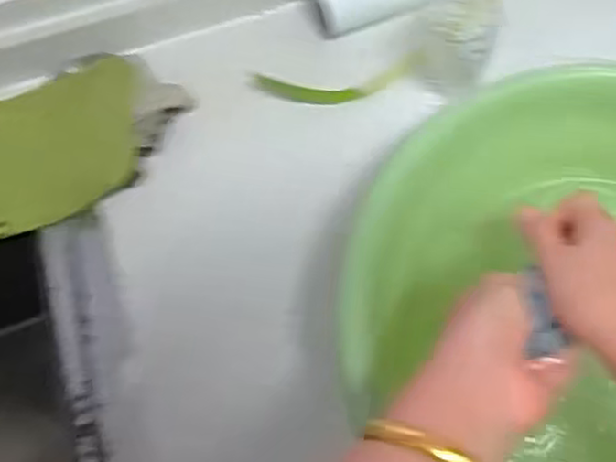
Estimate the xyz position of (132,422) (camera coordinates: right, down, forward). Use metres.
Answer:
(-0.117, 0.131, 0.559)

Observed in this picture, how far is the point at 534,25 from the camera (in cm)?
83.3

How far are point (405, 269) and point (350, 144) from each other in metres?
0.17

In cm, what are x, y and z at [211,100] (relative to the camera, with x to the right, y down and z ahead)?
(-8.3, -12.0, 66.7)

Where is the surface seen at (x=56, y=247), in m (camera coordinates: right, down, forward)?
(-0.191, 0.009, 0.622)

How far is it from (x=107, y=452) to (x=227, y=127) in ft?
0.87

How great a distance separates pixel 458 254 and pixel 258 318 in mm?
161

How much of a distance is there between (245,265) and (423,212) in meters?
0.17

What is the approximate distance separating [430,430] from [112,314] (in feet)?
1.11

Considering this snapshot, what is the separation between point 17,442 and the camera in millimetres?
849

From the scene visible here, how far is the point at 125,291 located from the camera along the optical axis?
0.60 meters

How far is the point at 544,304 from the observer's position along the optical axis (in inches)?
14.58

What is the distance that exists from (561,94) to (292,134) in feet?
0.82

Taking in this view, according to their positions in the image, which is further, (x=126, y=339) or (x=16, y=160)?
(x=16, y=160)

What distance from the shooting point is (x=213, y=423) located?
556 millimetres

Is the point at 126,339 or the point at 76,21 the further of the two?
the point at 76,21

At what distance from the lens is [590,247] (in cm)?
37.4

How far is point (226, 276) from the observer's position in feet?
1.95

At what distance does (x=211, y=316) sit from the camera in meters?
0.59

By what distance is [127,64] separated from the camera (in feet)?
2.19
